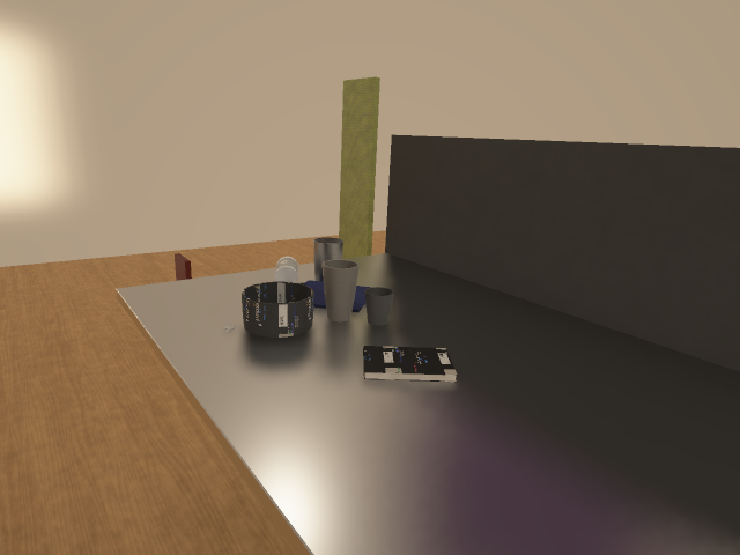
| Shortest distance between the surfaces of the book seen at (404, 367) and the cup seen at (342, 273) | 6.9 inches |
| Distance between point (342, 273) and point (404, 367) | 12.0 inches |
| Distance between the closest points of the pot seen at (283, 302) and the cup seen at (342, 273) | 1.2 inches |
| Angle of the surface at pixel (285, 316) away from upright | 2° |
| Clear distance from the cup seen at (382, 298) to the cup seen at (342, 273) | 0.9 inches |
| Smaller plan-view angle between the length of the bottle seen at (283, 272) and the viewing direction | 9° |
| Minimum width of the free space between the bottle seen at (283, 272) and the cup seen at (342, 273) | 8.6 inches |
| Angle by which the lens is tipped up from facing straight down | 74° |
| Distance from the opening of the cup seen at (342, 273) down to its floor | 5.3 inches |
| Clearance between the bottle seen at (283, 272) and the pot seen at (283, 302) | 7.5 inches |
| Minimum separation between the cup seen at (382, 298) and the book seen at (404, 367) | 5.9 inches |
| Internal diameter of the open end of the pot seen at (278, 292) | 6.3 inches |
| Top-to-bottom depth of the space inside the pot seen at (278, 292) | 3.0 inches |
